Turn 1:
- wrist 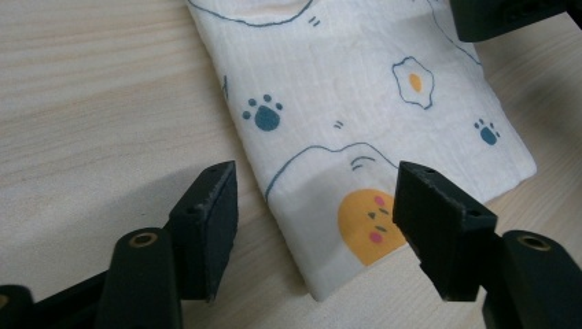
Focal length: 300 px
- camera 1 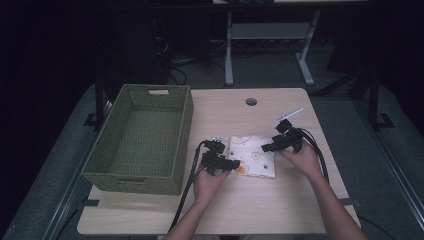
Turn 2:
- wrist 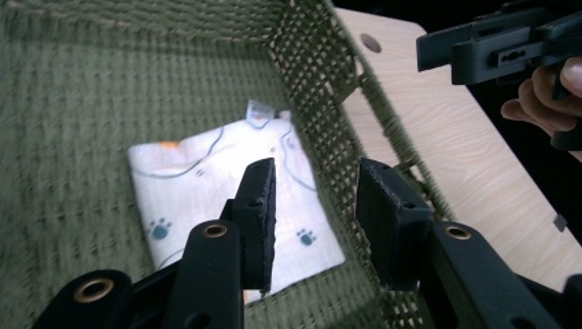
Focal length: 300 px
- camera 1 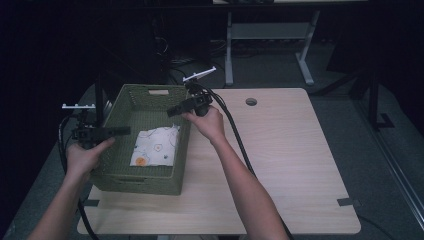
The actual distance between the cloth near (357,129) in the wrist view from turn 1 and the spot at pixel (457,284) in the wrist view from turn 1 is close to 0.077 metres.
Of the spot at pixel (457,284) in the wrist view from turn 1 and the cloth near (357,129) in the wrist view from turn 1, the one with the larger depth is the cloth near (357,129) in the wrist view from turn 1.
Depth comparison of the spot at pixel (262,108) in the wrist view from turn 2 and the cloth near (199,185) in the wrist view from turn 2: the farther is the spot at pixel (262,108) in the wrist view from turn 2.
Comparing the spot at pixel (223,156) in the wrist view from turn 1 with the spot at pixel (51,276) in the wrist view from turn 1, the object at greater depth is the spot at pixel (223,156) in the wrist view from turn 1.
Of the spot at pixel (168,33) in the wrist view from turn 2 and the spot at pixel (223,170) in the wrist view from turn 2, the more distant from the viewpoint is the spot at pixel (168,33) in the wrist view from turn 2.
